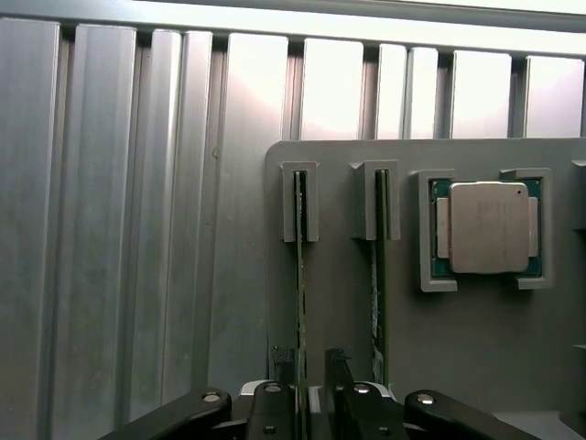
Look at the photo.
The estimated distance from the surface at 406,80 to the surface at 200,222 is 13.3cm.
The surface at 406,80 is at a depth of 19.2cm.
The depth of the surface at 103,263 is 18.8cm.
The estimated distance from the surface at 530,297 to the surface at 129,108 is 23.0cm.
From where the picture was taken, the surface at 129,108 is about 18.9cm away.
